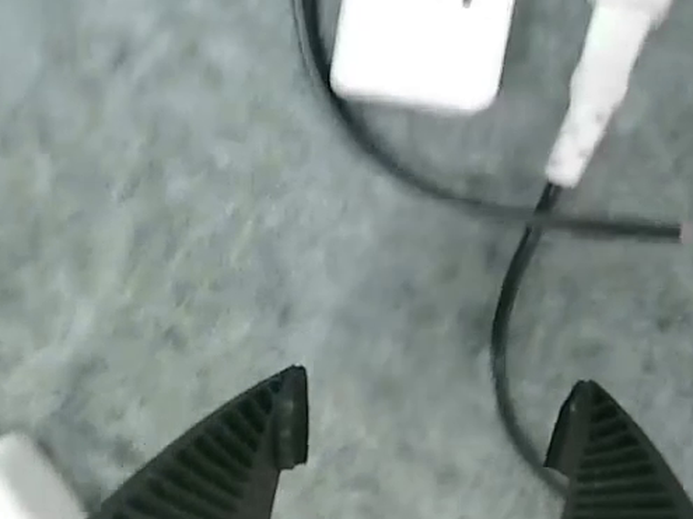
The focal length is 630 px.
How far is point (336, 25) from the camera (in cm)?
13.6
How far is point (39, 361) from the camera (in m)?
0.148
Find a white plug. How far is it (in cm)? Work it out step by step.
Location: (426, 16)
Edges: (341, 11), (507, 36)
Apparent size = sqrt((507 - 341)^2 + (36 - 11)^2) = 168 px
Actual size: about 3.2 cm
Distance = focal length * actual size / apparent size = 630 * 3.2 / 168 = 12.0 cm
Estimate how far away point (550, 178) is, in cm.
15.0
